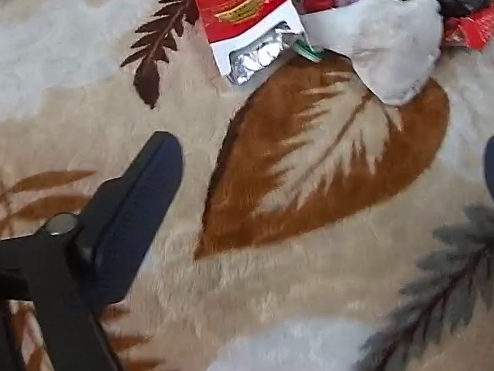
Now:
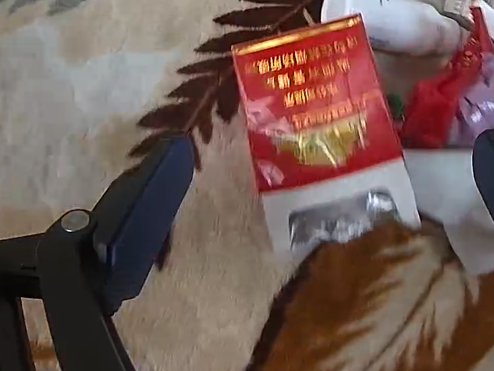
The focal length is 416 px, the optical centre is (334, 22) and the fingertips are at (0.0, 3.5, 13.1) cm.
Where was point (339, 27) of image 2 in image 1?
out of view
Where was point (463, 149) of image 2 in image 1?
[348, 5]
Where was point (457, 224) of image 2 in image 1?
[352, 53]
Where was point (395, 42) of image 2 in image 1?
out of view
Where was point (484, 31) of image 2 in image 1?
out of view
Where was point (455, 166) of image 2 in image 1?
[343, 16]
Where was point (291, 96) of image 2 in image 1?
out of view
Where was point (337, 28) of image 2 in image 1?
out of view
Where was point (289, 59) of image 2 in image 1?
out of view
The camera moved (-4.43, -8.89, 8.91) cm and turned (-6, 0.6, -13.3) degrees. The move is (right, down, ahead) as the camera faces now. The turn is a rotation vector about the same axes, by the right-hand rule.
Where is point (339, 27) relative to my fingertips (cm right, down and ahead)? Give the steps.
Match in image 1: out of view, so can't triangulate
Estimated depth: about 16.5 cm
Right of the camera = (x - centre x) * depth / focal length = (339 - 334) * 16.5 / 416 = 0.2 cm
Down from the camera = (y - centre y) * depth / focal length = (27 - 22) * 16.5 / 416 = 0.2 cm
Offset = (right, down, depth) - fingertips = (0.2, 0.2, 16.5) - (0.0, 3.5, 13.1) = (0.2, -3.3, 3.4) cm
Between the fingers? no
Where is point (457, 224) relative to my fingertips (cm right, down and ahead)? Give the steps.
Match in image 1: (352, 53)
Lens distortion: too large to triangulate
Estimated depth: about 15.5 cm
Right of the camera: about 5.2 cm
Down from the camera: about 8.5 cm
Offset = (right, down, depth) - fingertips = (5.2, 8.5, 15.5) - (0.0, 3.5, 13.1) = (5.2, 5.0, 2.4) cm
Between the fingers? no
